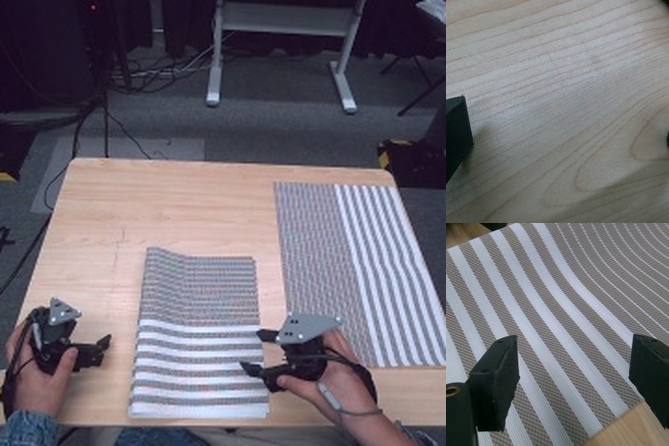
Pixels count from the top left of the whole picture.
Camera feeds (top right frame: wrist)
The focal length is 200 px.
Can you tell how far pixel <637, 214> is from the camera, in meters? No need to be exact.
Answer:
Roughly 0.09 m from the viewpoint.
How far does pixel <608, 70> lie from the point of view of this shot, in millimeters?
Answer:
Pixel <608, 70> sits about 113 mm away.
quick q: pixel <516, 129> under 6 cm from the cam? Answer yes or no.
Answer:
No.
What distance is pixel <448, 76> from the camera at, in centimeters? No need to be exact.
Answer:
I'd estimate 11 cm.
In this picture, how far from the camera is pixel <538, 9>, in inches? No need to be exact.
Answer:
I'd estimate 5 in.
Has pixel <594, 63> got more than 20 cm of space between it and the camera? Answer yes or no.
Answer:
No.
